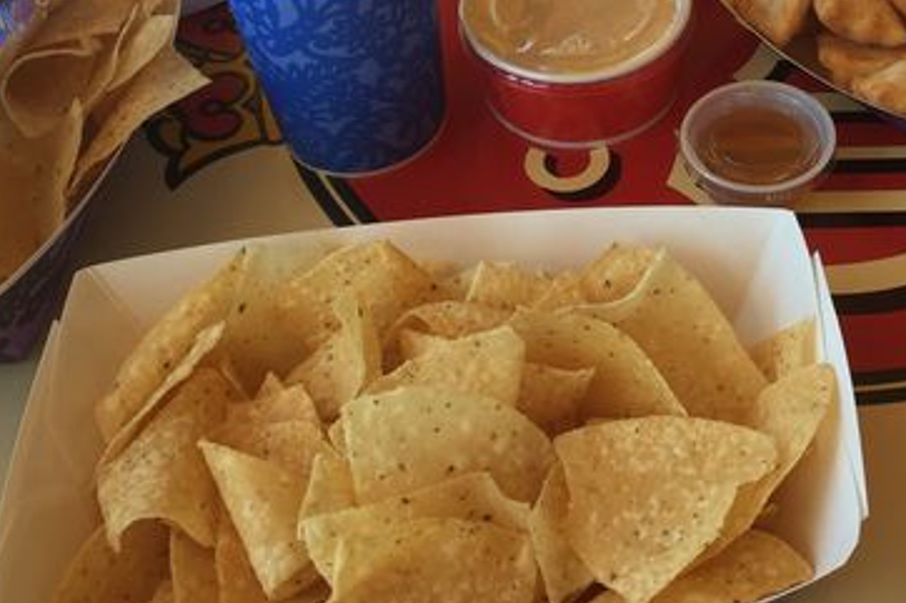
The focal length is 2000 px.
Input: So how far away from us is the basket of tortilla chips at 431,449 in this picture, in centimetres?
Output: 52.8 centimetres
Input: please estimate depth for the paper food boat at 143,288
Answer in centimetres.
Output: 58.4 centimetres
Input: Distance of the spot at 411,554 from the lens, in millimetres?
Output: 514 millimetres
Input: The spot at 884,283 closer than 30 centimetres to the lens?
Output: no
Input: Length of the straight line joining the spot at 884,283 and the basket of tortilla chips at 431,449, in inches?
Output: 7.2 inches
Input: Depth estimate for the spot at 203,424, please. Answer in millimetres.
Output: 550 millimetres
